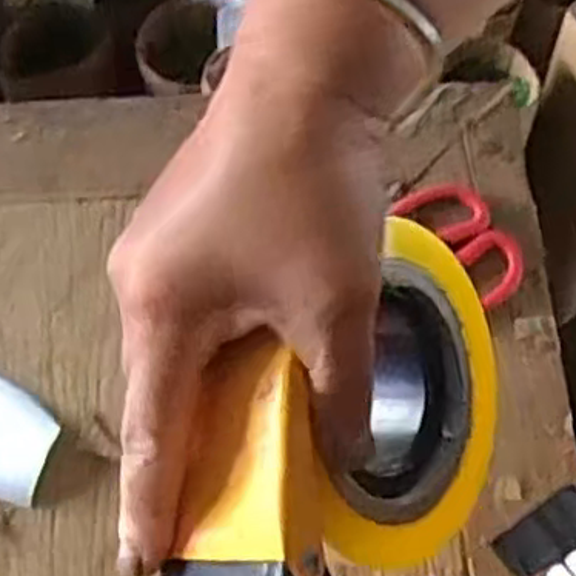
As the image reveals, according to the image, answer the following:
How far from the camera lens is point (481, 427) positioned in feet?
1.180

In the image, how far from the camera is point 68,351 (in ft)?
2.221

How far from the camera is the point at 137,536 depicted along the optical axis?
28.5cm

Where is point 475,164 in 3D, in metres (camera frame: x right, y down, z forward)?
(0.143, -0.095, 0.762)

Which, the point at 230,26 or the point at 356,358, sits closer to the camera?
the point at 356,358

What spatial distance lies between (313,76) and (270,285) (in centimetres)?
6.2

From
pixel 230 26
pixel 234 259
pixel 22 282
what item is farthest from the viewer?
pixel 230 26

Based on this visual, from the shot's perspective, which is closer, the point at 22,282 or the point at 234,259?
the point at 234,259

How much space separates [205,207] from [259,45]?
0.174ft

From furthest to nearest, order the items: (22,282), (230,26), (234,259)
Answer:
(230,26) → (22,282) → (234,259)

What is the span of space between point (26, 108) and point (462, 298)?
1.589 feet

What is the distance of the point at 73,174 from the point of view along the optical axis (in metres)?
0.773

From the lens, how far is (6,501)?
2.095 feet

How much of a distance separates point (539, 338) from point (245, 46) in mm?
466

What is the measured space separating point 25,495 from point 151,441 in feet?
1.304

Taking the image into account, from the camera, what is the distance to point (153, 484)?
28.1 cm

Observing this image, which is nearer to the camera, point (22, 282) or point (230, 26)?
point (22, 282)

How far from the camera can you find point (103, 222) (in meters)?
0.716

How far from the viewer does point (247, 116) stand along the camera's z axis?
11.10 inches

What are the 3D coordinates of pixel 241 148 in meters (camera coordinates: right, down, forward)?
(-0.014, -0.040, 0.278)

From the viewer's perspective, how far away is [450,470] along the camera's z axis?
1.148ft

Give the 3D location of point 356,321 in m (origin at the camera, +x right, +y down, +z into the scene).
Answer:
(0.019, 0.009, 0.275)

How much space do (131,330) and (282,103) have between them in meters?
0.078
